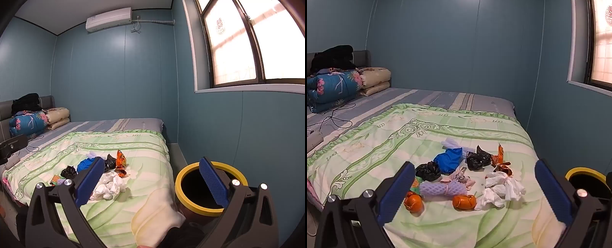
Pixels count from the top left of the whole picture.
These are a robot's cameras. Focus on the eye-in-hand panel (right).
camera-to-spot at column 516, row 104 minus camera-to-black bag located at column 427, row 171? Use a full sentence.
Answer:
The camera's distance to the spot at column 516, row 104 is greater than its distance to the black bag located at column 427, row 171 by 4.6 ft.
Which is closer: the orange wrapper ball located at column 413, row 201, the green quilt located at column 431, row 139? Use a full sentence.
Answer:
When the orange wrapper ball located at column 413, row 201 and the green quilt located at column 431, row 139 are compared by distance to the camera, the closer is the orange wrapper ball.
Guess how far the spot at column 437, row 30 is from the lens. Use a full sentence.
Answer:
The spot at column 437, row 30 has a depth from the camera of 5.5 ft.
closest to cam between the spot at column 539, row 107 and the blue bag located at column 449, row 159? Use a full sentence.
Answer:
The spot at column 539, row 107 and the blue bag located at column 449, row 159 differ in depth, and the closer of them is the blue bag located at column 449, row 159.
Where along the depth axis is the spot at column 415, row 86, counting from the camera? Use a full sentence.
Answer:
The depth of the spot at column 415, row 86 is 6.7 ft.
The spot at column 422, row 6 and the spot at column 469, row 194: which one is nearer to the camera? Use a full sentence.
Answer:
Of the spot at column 422, row 6 and the spot at column 469, row 194, the shallower in depth is the spot at column 469, row 194.
